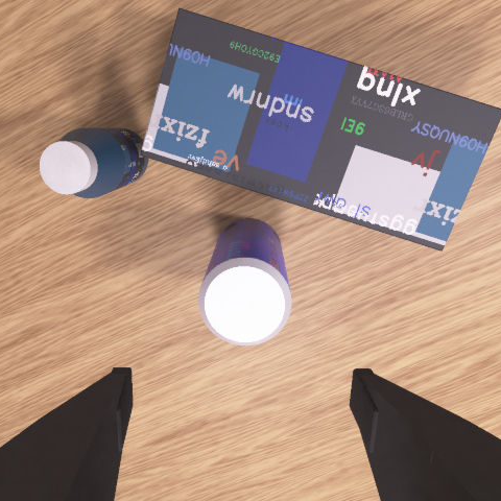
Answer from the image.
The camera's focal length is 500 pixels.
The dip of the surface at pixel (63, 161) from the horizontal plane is 0°.
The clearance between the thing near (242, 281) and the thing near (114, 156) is 78 mm.
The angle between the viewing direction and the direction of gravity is 14°.
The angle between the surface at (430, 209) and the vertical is 90°.
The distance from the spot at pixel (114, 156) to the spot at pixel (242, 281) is 115 mm.
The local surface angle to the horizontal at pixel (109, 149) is 69°.
